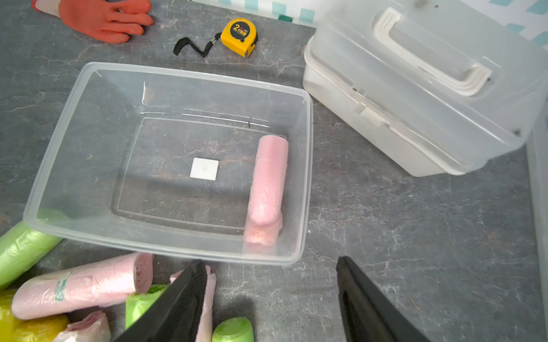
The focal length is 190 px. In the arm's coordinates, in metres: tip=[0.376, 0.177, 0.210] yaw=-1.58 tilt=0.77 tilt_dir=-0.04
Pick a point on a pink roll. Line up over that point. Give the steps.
Pink roll: pixel (100, 284)
Going straight down, the gripper lands at: (266, 249)
Offset right in the picture ≈ -0.196 m
Offset up in the picture ≈ -0.040 m
Picture right, in the arm's axes = (cos(yaw), sin(yaw)) = (cos(-1.58), sin(-1.58)) = (-0.009, -1.000)
Picture up, in the arm's axes = (-sin(yaw), cos(yaw)) = (1.000, -0.009)
Move = offset right × picture right + offset up × picture up = -0.196 × (-0.009, -1.000) + (-0.040) × (1.000, -0.009) = (-0.038, 0.196) m
Target = tip + move = (0.376, 0.177) + (-0.038, 0.196) = (0.338, 0.373) m
Distance to move = √((-0.038)² + 0.196²) = 0.200 m
Lined up to begin with (within 0.02 m)? 0.200 ≥ 0.02, so no
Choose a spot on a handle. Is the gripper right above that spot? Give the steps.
Handle: pixel (467, 87)
Going straight down, the gripper lands at: (266, 249)
Offset right in the picture ≈ 0.219 m
Offset up in the picture ≈ 0.164 m
Picture right, in the arm's axes = (cos(yaw), sin(yaw)) = (cos(-1.58), sin(-1.58)) = (-0.009, -1.000)
Picture up, in the arm's axes = (-sin(yaw), cos(yaw)) = (1.000, -0.009)
Move = offset right × picture right + offset up × picture up = 0.219 × (-0.009, -1.000) + 0.164 × (1.000, -0.009) = (0.162, -0.220) m
Target = tip + move = (0.376, 0.177) + (0.162, -0.220) = (0.538, -0.043) m
Distance to move = √(0.162² + (-0.220)²) = 0.273 m
Lined up (within 0.02 m)? 0.273 ≥ 0.02, so no
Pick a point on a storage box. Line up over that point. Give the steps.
Storage box: pixel (143, 119)
Going straight down, the gripper lands at: (266, 249)
Offset right in the picture ≈ -0.214 m
Offset up in the picture ≈ 0.187 m
Picture right, in the arm's axes = (cos(yaw), sin(yaw)) = (cos(-1.58), sin(-1.58)) = (-0.009, -1.000)
Picture up, in the arm's axes = (-sin(yaw), cos(yaw)) = (1.000, -0.009)
Move = offset right × picture right + offset up × picture up = -0.214 × (-0.009, -1.000) + 0.187 × (1.000, -0.009) = (0.189, 0.212) m
Target = tip + move = (0.376, 0.177) + (0.189, 0.212) = (0.565, 0.389) m
Distance to move = √(0.189² + 0.212²) = 0.284 m
Lined up to begin with (within 0.02 m)? 0.284 ≥ 0.02, so no
